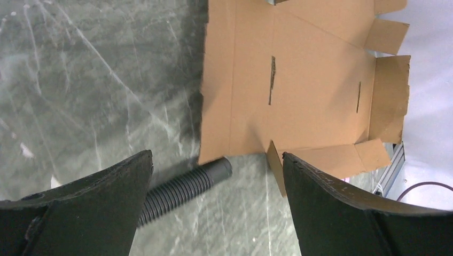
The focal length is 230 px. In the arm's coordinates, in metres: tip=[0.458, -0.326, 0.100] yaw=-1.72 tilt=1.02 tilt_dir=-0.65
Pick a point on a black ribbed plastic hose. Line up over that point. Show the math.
Black ribbed plastic hose: at (189, 185)
Going straight down, the gripper lands at: (165, 145)
Error right in the image ≈ 0.014 m
Error up in the image ≈ -0.035 m
Image right, in the arm's axes = (cos(yaw), sin(yaw)) = (cos(-1.72), sin(-1.72)) = (-0.149, -0.989)
Image up, in the arm's axes = (-sin(yaw), cos(yaw)) = (0.989, -0.149)
Move = error right × image right + error up × image up = 0.014 × (-0.149, -0.989) + (-0.035) × (0.989, -0.149) = (-0.037, -0.009) m
Target = tip + move = (0.458, -0.326) + (-0.037, -0.009) = (0.421, -0.335) m
Distance to move = √((-0.037)² + (-0.009)²) = 0.038 m
Lined up already (within 0.02 m)? 0.038 ≥ 0.02, so no
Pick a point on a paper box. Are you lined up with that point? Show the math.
Paper box: at (302, 93)
Going straight down, the gripper lands at: (165, 145)
Error right in the image ≈ 0.204 m
Error up in the image ≈ 0.062 m
Image right, in the arm's axes = (cos(yaw), sin(yaw)) = (cos(-1.72), sin(-1.72)) = (-0.149, -0.989)
Image up, in the arm's axes = (-sin(yaw), cos(yaw)) = (0.989, -0.149)
Move = error right × image right + error up × image up = 0.204 × (-0.149, -0.989) + 0.062 × (0.989, -0.149) = (0.031, -0.211) m
Target = tip + move = (0.458, -0.326) + (0.031, -0.211) = (0.489, -0.537) m
Distance to move = √(0.031² + (-0.211)²) = 0.213 m
Lined up (within 0.02 m)? 0.213 ≥ 0.02, so no
